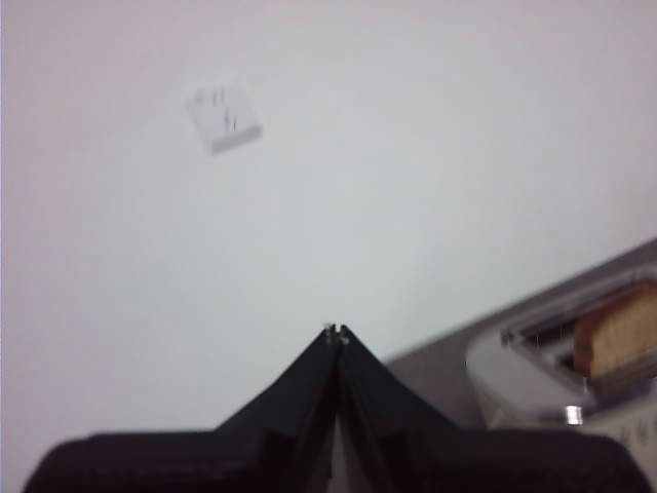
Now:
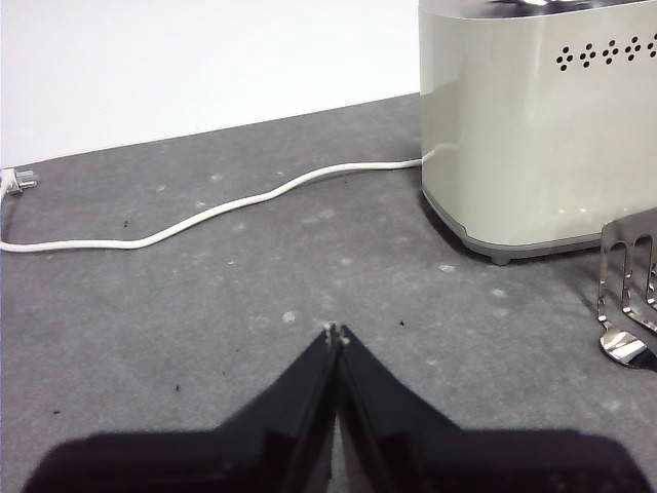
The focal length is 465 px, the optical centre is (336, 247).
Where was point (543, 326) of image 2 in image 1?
out of view
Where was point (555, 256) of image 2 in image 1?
out of view
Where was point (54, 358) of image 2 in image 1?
out of view
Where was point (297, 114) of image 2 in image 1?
hidden
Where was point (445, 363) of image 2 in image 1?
out of view
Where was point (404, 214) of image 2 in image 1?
out of view
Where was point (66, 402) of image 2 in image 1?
out of view
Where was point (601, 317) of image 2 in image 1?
out of view
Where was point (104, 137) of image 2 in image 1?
hidden
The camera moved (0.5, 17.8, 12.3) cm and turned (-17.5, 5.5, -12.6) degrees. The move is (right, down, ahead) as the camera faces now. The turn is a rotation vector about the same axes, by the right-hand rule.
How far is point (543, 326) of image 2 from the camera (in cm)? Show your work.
In image 1: out of view, so can't triangulate
Depth by eye ≈ 28.9 cm
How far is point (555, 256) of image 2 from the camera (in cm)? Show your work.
In image 1: out of view, so can't triangulate
Depth by eye ≈ 34.7 cm
